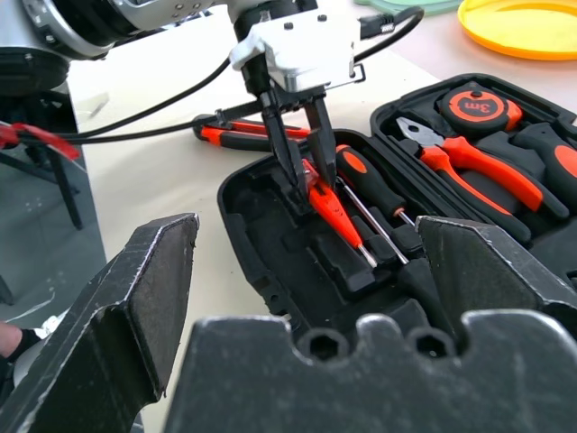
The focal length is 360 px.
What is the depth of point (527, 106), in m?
0.310
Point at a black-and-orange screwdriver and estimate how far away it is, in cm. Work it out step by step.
Pixel: (355, 169)
Opposite edges: (364, 197), (383, 178)
Size in pixels = √((383 − 364)² + (197 − 178)²) = 27 px
Actual size ≈ 2.1 cm
Depth = focal length × actual size ÷ size in pixels = 360 × 2.1 ÷ 27 = 28.0 cm
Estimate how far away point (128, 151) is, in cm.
38.6
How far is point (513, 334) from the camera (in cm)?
4.7
